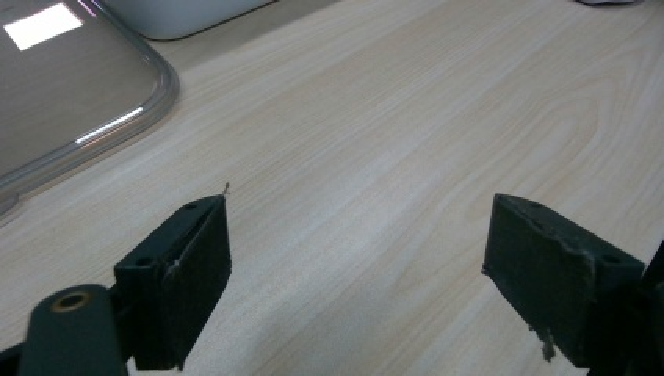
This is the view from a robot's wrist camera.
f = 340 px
From the lens, pixel (364, 39) is about 235 millimetres away.
Pixel (461, 69) and pixel (478, 155) differ in depth, and the closer of them is pixel (478, 155).
From the lens, pixel (323, 246) is about 150 millimetres away.
Out of pixel (473, 43) and pixel (66, 74), the one further from the camera is pixel (473, 43).
The estimated depth of pixel (263, 126) from the camera is 188 millimetres.
